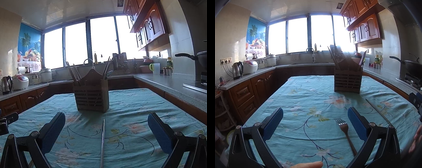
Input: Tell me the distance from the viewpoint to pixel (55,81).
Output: 1.83 m
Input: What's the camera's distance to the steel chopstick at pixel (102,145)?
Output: 0.20 m
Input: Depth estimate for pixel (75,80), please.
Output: 0.44 m
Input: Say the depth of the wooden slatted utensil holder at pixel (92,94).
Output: 0.41 m
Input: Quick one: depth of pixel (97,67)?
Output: 1.97 m
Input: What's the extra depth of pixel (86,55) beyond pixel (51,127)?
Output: 2.11 m
